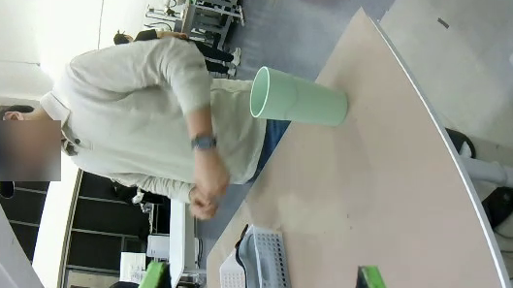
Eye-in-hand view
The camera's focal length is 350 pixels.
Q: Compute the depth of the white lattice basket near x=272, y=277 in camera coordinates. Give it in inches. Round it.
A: approximately 28 inches
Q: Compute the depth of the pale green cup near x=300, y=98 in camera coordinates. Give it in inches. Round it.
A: approximately 22 inches
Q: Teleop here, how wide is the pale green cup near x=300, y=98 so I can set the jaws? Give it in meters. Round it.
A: approximately 0.07 meters
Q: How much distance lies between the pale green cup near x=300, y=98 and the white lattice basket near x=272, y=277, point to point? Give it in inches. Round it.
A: approximately 15 inches
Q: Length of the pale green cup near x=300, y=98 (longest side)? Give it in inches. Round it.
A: approximately 7 inches
